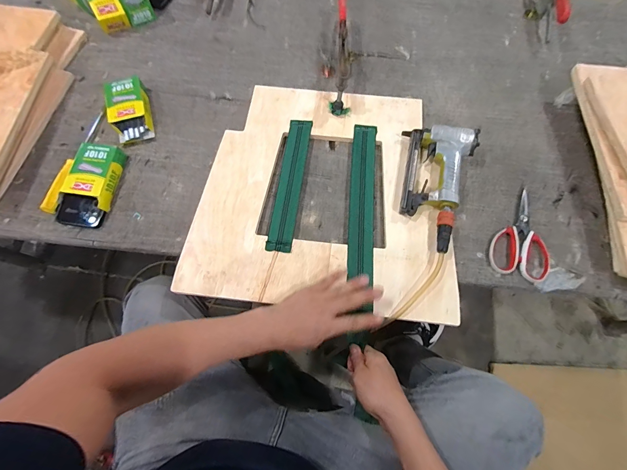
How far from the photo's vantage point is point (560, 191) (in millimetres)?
608

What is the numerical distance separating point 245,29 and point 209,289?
0.655m

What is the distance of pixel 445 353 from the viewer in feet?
3.175

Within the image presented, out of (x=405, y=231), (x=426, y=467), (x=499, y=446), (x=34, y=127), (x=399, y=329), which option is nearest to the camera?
(x=426, y=467)

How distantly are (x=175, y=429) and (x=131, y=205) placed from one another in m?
0.404

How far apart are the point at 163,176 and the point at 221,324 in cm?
36.1

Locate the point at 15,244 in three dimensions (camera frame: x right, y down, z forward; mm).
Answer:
(-942, 29, 990)

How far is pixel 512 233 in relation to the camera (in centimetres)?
57.7

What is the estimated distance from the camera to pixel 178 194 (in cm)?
62.0

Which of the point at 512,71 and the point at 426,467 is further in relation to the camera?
the point at 512,71

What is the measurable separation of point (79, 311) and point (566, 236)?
137.9 cm

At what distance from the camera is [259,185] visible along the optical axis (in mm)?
610

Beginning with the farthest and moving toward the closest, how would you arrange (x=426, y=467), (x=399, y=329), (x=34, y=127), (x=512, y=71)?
1. (x=399, y=329)
2. (x=512, y=71)
3. (x=34, y=127)
4. (x=426, y=467)

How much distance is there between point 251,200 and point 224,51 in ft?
1.369

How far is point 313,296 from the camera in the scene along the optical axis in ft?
1.643

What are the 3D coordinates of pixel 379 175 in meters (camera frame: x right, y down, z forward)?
(0.133, -0.121, 0.633)

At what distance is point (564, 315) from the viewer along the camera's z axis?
1040 millimetres

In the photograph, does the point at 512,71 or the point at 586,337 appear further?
the point at 586,337

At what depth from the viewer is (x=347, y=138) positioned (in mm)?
655

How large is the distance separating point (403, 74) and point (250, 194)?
45.9cm

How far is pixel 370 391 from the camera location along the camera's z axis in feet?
1.492

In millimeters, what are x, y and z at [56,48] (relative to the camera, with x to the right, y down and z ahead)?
(-602, -437, 733)

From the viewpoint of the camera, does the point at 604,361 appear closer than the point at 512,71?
No
